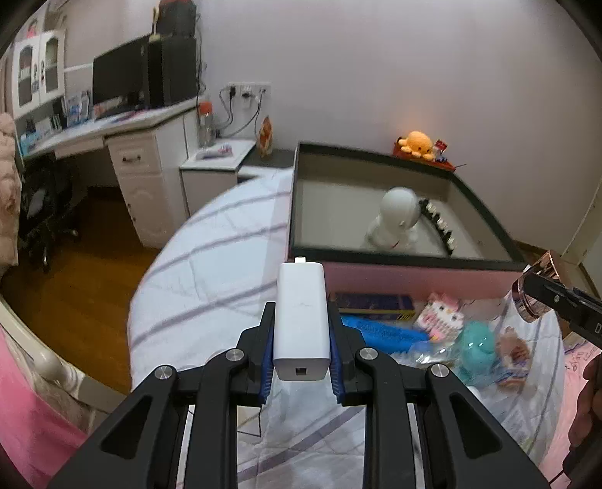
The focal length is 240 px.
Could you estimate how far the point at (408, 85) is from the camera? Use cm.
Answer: The range from the camera to the point at (408, 85) is 98.6 cm.
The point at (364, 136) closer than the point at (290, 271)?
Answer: No.
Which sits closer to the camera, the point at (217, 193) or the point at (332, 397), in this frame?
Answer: Of the point at (217, 193) and the point at (332, 397), the one in front from the camera's view is the point at (332, 397).
